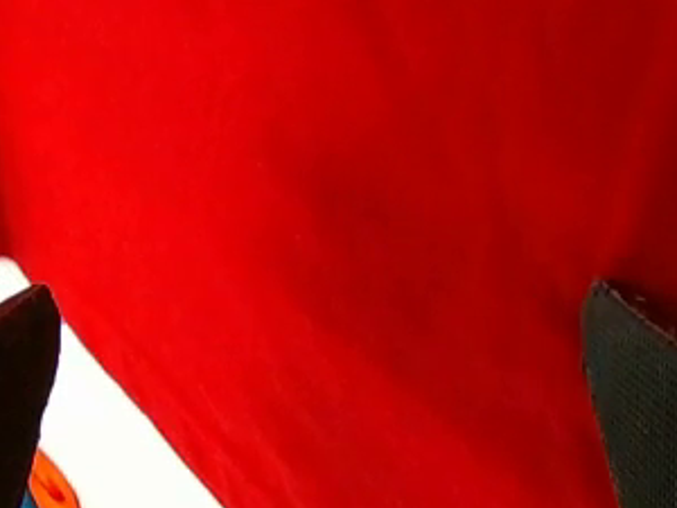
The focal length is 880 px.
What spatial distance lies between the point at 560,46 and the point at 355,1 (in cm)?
4.7

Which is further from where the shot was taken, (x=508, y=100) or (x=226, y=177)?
(x=226, y=177)

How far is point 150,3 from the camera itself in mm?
223

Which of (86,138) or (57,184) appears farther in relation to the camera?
(57,184)

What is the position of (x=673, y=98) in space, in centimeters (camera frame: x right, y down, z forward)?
(4.9, -2.3, 12.8)

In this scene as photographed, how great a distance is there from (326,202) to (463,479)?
0.067m

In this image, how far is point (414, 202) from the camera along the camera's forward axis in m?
0.177

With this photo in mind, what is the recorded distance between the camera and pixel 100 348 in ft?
1.090

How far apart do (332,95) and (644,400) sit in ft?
0.301

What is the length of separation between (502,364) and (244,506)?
0.137 meters

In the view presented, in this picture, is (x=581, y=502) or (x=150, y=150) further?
(x=150, y=150)

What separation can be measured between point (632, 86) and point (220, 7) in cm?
10.5

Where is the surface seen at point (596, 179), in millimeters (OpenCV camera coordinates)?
(42, -12, 143)

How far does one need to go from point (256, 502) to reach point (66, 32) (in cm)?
15.5

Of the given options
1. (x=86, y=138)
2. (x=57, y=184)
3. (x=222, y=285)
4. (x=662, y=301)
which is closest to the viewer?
(x=662, y=301)

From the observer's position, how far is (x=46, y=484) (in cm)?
43.1

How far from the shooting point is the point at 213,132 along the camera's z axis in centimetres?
22.1

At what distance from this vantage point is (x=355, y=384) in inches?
8.38

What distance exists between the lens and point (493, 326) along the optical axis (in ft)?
0.565

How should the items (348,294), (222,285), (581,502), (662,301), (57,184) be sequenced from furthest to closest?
1. (57,184)
2. (222,285)
3. (348,294)
4. (581,502)
5. (662,301)

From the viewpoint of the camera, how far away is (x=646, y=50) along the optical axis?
129 mm

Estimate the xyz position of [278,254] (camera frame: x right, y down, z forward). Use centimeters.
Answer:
(-1.5, 0.0, 21.8)

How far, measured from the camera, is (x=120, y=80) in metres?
0.248
